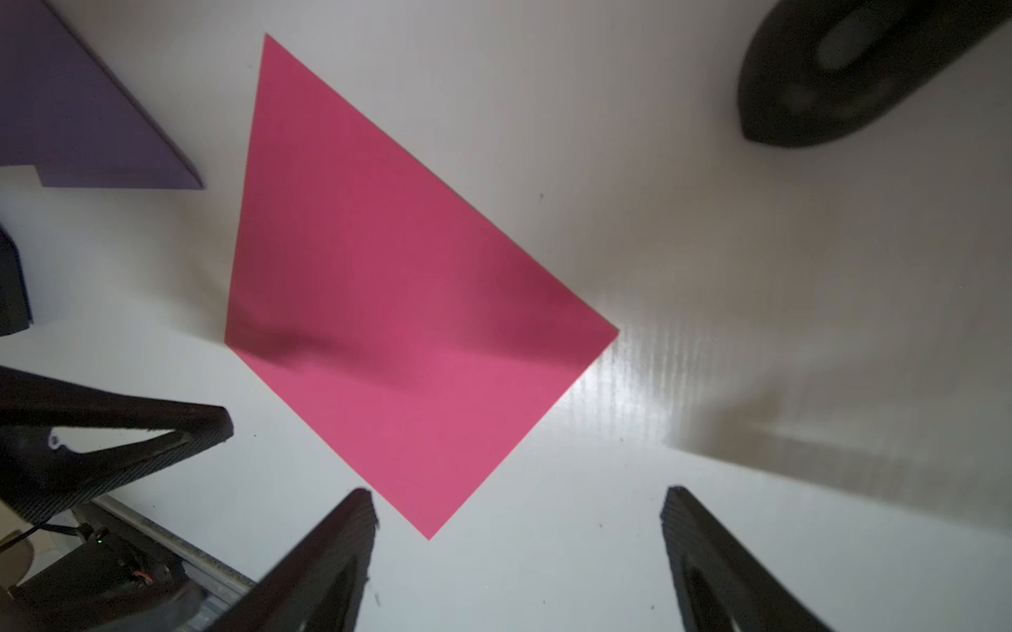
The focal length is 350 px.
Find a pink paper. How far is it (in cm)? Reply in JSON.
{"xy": [416, 336], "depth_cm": 13.0}
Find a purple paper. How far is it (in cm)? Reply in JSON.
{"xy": [121, 161], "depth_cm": 14.6}
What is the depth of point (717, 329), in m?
0.09
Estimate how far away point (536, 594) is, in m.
0.15
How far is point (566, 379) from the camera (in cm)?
11.4
